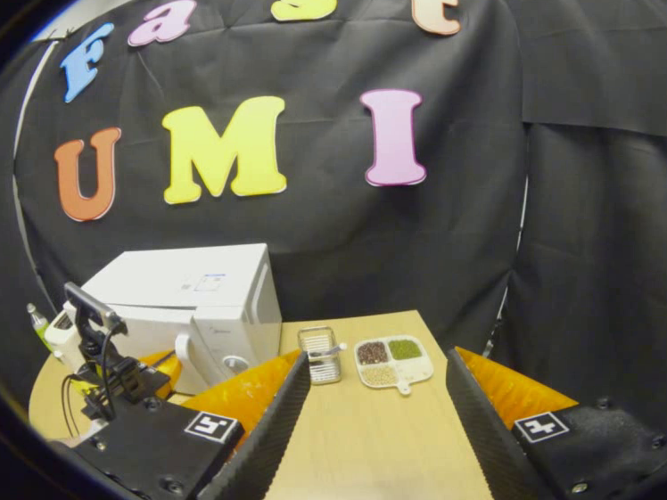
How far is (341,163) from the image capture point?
73.9 cm

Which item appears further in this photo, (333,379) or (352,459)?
(333,379)

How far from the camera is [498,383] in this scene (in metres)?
0.092

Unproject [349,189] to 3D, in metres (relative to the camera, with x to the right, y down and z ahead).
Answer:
(0.040, -0.189, 0.763)

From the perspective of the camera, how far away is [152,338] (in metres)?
0.410

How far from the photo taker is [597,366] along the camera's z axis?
0.450m

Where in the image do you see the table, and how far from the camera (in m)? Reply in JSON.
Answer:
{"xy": [366, 461], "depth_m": 0.341}

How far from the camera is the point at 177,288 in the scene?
47.2 cm

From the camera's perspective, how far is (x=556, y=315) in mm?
641

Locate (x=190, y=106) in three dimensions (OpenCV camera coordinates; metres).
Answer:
(-0.418, -0.446, 0.627)

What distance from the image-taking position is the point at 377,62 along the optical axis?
2.097 ft

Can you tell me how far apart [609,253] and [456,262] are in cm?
49.2

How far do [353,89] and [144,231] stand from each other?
770 mm

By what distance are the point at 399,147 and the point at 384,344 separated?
586 mm

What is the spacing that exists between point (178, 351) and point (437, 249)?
0.755 meters

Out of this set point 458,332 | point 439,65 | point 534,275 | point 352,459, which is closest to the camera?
point 352,459

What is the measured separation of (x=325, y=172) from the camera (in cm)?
74.5

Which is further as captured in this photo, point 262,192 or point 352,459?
point 262,192
